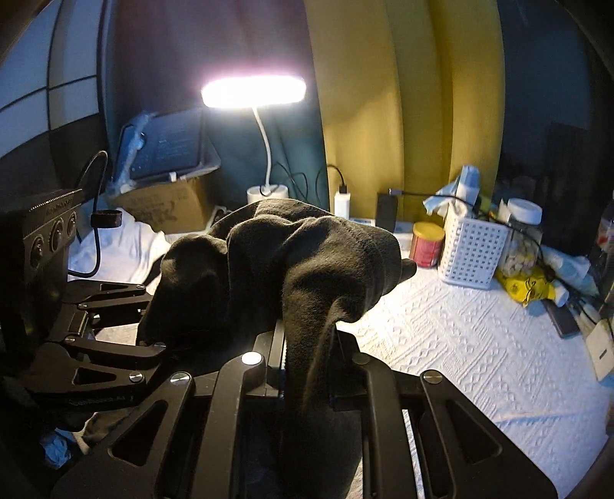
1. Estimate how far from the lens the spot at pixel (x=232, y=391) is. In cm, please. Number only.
6.1
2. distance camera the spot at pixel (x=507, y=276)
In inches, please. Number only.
10.5
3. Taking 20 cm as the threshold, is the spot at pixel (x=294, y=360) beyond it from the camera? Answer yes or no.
No.
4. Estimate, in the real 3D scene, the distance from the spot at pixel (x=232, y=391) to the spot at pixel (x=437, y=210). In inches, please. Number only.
15.1
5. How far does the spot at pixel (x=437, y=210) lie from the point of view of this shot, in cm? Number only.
34.1
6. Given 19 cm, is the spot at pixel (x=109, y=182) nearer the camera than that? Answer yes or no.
No.
